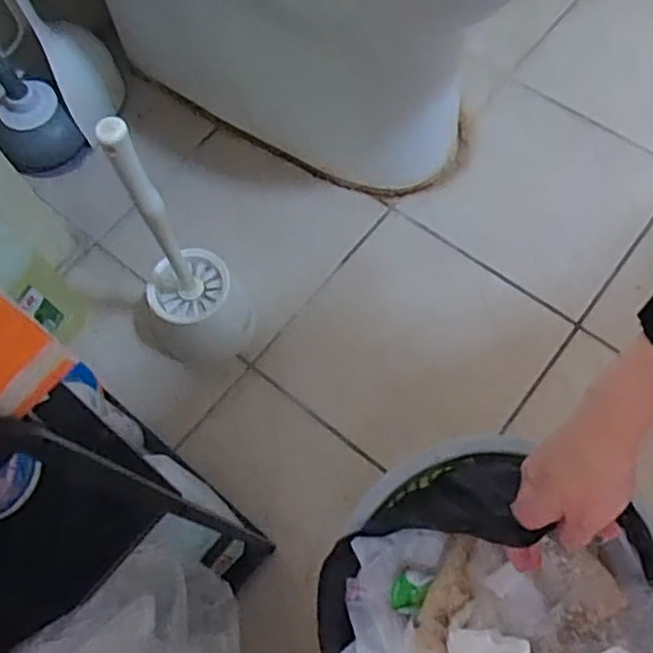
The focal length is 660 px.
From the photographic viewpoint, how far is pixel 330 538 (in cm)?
77.1

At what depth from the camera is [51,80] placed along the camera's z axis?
39.58 inches

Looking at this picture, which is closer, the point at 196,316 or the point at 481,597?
the point at 481,597

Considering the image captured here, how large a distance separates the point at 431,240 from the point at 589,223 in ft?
0.74

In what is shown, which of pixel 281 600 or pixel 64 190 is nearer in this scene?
pixel 281 600

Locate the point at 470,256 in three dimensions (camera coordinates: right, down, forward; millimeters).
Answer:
(205, -100, 927)

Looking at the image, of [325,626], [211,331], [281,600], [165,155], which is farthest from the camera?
[165,155]

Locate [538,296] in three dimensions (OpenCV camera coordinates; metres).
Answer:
(0.294, -0.041, 0.904)

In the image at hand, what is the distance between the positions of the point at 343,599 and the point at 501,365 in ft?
1.46

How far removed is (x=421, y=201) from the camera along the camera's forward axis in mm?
941

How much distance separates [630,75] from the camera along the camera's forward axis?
3.615 ft

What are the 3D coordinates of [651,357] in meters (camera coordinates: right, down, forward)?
(0.179, 0.017, 0.359)

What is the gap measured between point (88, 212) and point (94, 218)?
0.01m

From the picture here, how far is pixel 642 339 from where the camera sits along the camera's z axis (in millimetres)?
365

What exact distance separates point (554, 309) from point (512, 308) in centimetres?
5.5

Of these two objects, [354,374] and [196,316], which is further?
[354,374]

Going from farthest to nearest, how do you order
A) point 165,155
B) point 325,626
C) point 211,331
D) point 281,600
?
point 165,155, point 211,331, point 281,600, point 325,626

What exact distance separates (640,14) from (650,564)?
39.11 inches

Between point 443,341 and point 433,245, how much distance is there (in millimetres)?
137

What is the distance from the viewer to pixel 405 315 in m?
0.91

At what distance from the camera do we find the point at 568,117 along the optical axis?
980mm

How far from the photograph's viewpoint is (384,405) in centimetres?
87.0

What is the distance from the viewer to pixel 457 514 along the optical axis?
1.504 ft
